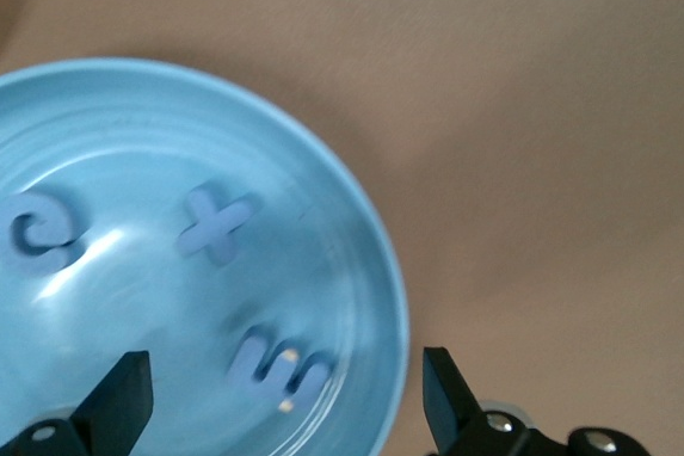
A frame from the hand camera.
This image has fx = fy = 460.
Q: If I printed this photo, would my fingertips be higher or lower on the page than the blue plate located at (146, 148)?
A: Lower
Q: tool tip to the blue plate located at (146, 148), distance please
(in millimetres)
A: Roughly 92 mm
